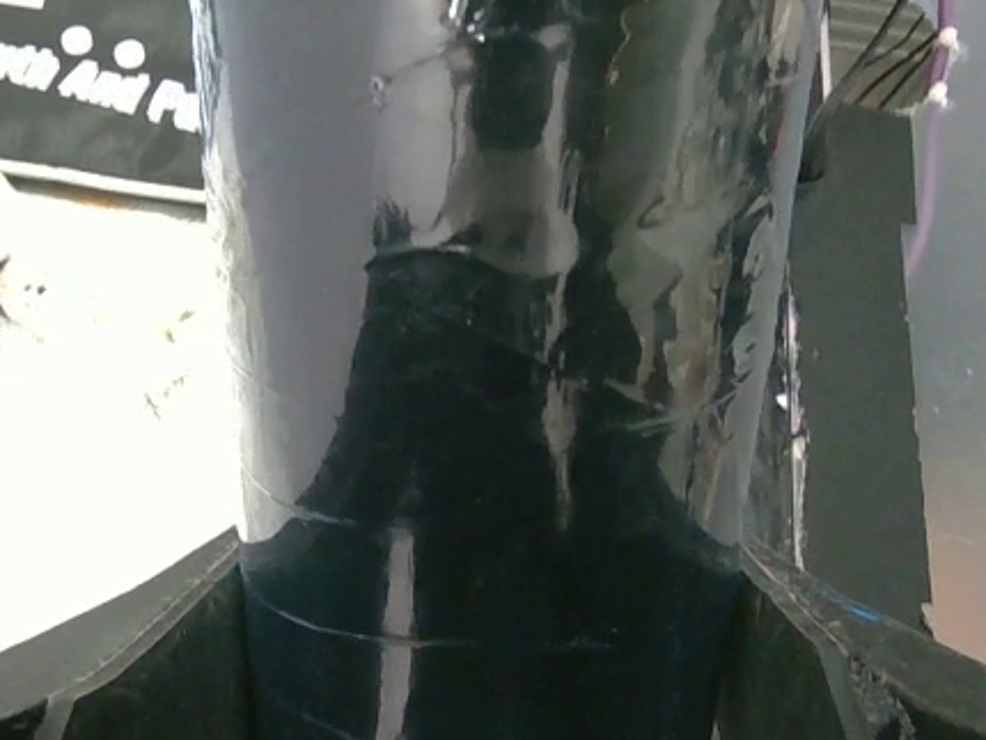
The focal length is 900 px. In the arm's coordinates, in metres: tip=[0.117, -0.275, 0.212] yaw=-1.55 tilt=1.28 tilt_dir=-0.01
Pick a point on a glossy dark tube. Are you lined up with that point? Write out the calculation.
Glossy dark tube: pixel (503, 97)
Spot straight below the gripper: (494, 536)
Error right in the image ≈ -0.008 m
Error up in the image ≈ 0.011 m
Image right, in the arm's axes = (cos(yaw), sin(yaw)) = (cos(-1.55), sin(-1.55)) = (0.021, -1.000)
Image up, in the arm's axes = (-sin(yaw), cos(yaw)) = (1.000, 0.021)
Move = error right × image right + error up × image up = -0.008 × (0.021, -1.000) + 0.011 × (1.000, 0.021) = (0.011, 0.008) m
Goal = tip + move = (0.117, -0.275) + (0.011, 0.008) = (0.128, -0.267) m
Length of the move = √(0.011² + 0.008²) = 0.014 m
Lined up (within 0.02 m)? 0.014 < 0.02, so yes
